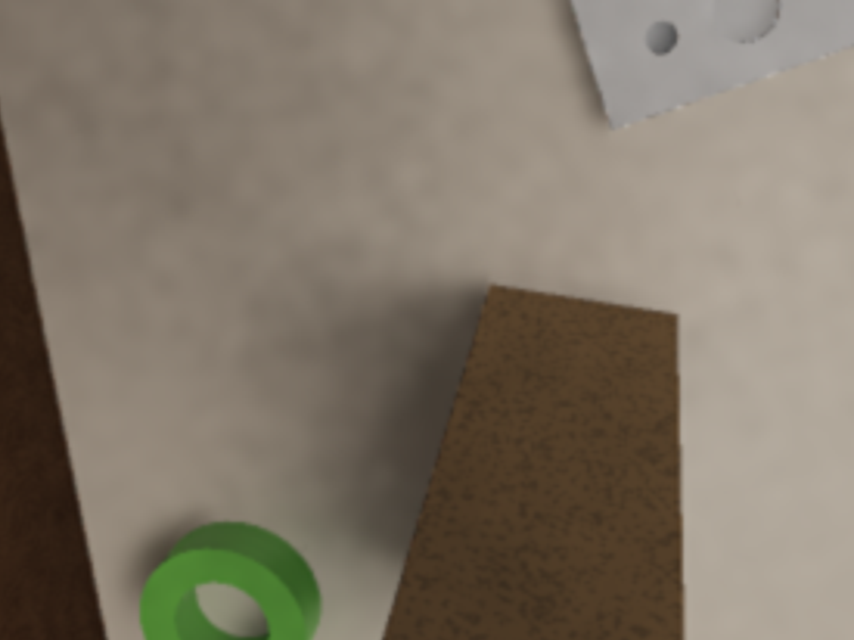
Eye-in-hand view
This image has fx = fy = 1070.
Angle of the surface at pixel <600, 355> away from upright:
12°
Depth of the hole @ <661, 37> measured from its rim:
0.3 inches
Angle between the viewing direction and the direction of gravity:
19°
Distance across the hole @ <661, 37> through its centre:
0.3 inches
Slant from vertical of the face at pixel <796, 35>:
90°
